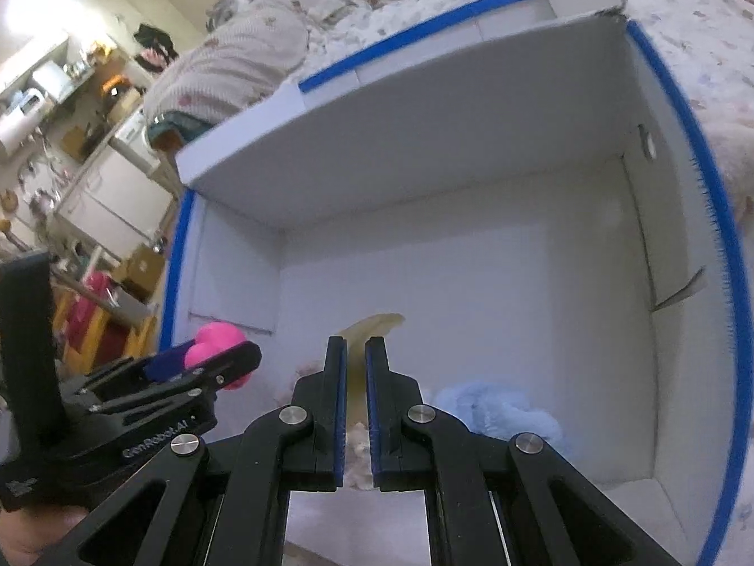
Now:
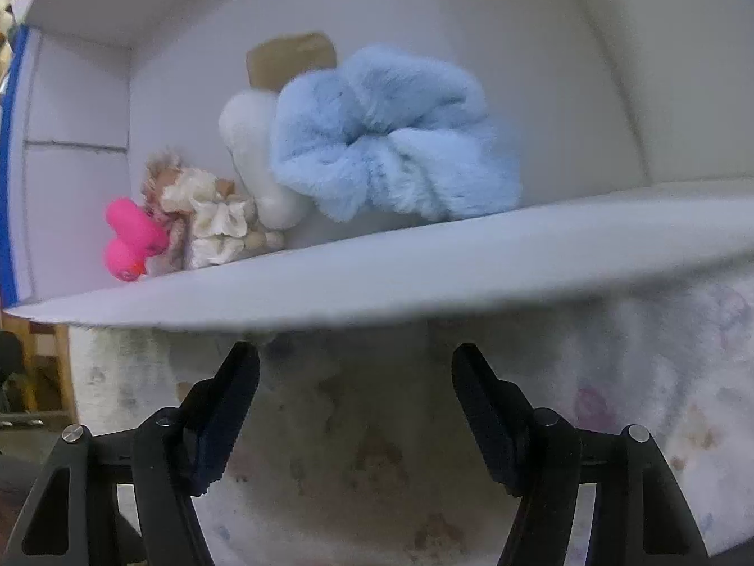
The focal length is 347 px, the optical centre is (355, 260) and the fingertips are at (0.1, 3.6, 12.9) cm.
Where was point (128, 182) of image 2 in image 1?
[272, 365]
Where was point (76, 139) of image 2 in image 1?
[232, 319]
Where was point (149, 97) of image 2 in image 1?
[301, 295]
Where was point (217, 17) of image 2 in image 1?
[374, 257]
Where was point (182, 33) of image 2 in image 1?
[339, 253]
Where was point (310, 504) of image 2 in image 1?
out of view
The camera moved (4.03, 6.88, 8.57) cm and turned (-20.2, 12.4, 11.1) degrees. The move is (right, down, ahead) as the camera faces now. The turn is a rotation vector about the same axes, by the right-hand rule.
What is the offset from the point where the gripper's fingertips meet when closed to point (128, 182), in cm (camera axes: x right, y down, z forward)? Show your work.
Same point in image 1: (272, 365)
Lens distortion: too large to triangulate
Depth ≈ 23.2 cm
Right of the camera ≈ -18.5 cm
Down from the camera ≈ -6.3 cm
Offset = (right, down, depth) - fingertips = (-18.5, -6.3, 23.2) - (0.1, 3.6, 12.9) = (-18.6, -9.9, 10.3) cm
Would the fingertips close on that exact spot? no
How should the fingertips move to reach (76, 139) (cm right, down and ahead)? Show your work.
Same point in image 1: (232, 319)
Lens distortion: too large to triangulate
Depth ≈ 18.6 cm
Right of the camera ≈ -21.1 cm
Down from the camera ≈ -9.1 cm
Offset = (right, down, depth) - fingertips = (-21.1, -9.1, 18.6) - (0.1, 3.6, 12.9) = (-21.2, -12.7, 5.7) cm
Would the fingertips close on that exact spot? no
